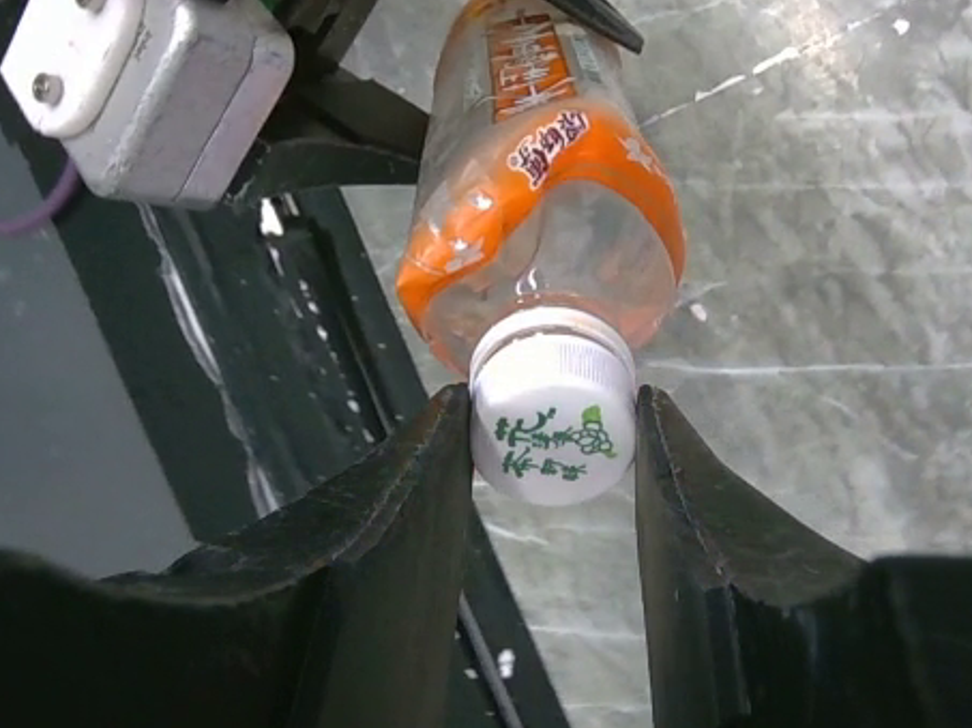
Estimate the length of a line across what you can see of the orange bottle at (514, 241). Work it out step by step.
Real size ≈ 6.2 cm
Endpoints: (415, 223), (680, 273)
Apparent size = √((680 - 415)² + (273 - 223)²) = 270 px
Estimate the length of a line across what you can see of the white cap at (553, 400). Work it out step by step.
Real size ≈ 3.5 cm
Endpoints: (553, 308), (553, 503)
Apparent size = 503 - 308 = 195 px
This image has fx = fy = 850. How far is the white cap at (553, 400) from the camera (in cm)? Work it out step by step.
Distance from the camera = focal length · real size / apparent size = 850 · 3.5 / 195 = 15.3 cm
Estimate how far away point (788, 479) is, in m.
0.37
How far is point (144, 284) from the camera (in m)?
0.42
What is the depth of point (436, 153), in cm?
21.0
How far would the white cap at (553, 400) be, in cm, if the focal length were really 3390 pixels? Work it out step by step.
Distance from the camera = focal length · real size / apparent size = 3390 · 3.5 / 195 = 60.8 cm
